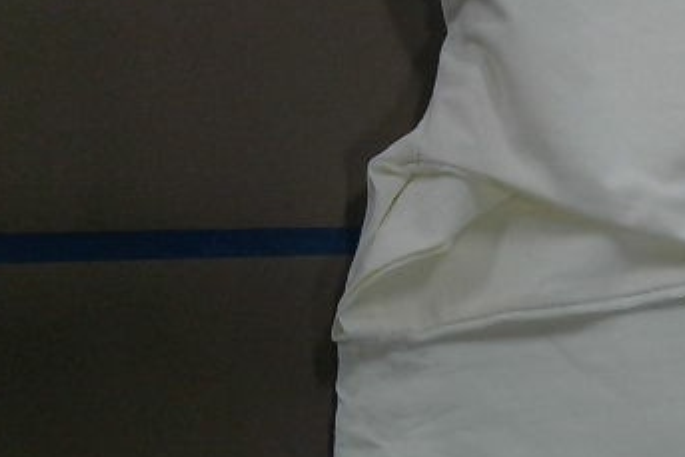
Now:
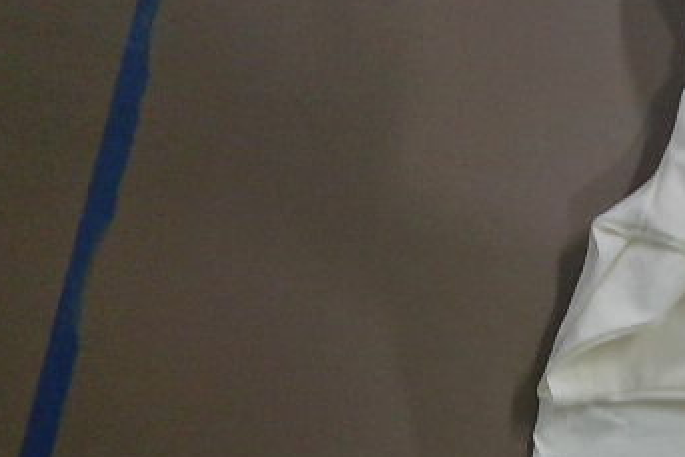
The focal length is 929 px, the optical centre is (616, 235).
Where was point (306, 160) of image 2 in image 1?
out of view
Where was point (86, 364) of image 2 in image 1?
out of view
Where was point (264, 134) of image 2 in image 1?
out of view
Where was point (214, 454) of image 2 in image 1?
out of view
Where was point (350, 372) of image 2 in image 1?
out of view
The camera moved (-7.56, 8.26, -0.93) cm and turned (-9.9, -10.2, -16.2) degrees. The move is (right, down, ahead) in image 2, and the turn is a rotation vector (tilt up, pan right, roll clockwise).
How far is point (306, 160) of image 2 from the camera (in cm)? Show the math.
Match in image 1: out of view, so can't triangulate
Estimated depth ~ 31.9 cm
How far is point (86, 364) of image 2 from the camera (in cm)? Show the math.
Match in image 1: out of view, so can't triangulate
Estimated depth ~ 30.8 cm
